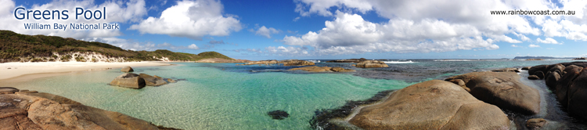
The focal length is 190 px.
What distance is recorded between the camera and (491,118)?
5.30 metres

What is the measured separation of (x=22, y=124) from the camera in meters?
3.81

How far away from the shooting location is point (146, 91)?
12406 millimetres

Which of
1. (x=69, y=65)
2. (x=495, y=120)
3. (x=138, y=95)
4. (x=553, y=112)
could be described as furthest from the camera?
(x=69, y=65)

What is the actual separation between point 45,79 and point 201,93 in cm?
1660

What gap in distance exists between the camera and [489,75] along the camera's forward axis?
967 centimetres

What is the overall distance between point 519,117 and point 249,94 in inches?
473

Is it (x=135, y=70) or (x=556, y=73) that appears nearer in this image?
(x=556, y=73)

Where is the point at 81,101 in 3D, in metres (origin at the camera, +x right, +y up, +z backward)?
(-10.78, -1.85, -9.45)

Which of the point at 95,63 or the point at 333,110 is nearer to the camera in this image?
the point at 333,110

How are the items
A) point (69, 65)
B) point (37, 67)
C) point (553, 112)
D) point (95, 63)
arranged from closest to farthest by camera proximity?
point (553, 112), point (37, 67), point (69, 65), point (95, 63)

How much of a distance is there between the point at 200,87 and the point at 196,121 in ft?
28.1

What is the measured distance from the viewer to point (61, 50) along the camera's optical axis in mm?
49375

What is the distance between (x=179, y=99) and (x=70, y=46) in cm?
7527

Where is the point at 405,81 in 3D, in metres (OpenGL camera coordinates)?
(10.29, -1.55, -17.20)

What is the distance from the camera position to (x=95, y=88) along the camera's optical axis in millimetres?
13016

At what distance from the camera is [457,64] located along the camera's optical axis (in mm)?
52500

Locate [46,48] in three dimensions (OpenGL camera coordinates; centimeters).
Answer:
(-6194, 422, -4675)

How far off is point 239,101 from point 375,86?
1023 centimetres

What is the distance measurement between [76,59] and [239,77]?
58830 millimetres

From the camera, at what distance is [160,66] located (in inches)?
1807

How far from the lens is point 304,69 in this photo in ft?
109

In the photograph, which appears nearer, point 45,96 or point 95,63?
point 45,96
